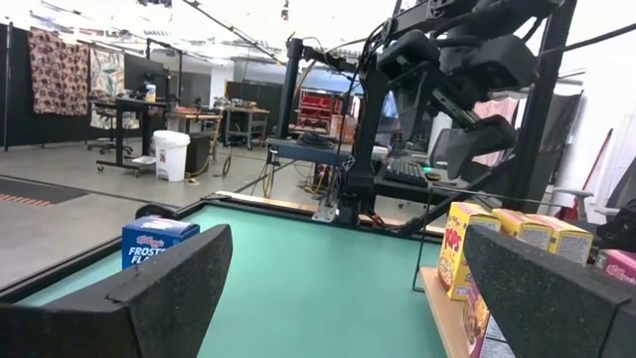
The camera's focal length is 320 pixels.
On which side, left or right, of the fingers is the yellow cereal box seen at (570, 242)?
right
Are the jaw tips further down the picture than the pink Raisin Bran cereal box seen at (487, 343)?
No.
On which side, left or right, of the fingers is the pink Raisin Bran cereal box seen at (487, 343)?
right
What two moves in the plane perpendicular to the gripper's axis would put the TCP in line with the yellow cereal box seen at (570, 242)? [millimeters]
right 308, down 155
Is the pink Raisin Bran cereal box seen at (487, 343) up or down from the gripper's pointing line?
down
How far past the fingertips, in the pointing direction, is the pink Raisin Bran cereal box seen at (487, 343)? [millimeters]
144
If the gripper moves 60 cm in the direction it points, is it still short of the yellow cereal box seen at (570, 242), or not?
No.
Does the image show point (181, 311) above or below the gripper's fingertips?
Below.
